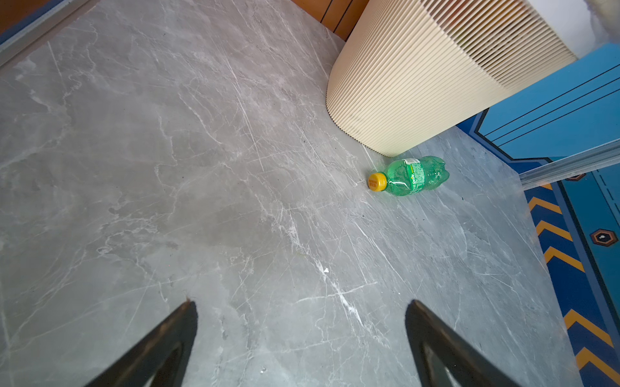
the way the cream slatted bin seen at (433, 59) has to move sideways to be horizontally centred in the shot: left.
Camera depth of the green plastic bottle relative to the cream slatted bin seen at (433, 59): farther.
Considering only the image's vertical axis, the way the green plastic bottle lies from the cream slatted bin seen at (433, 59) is down.
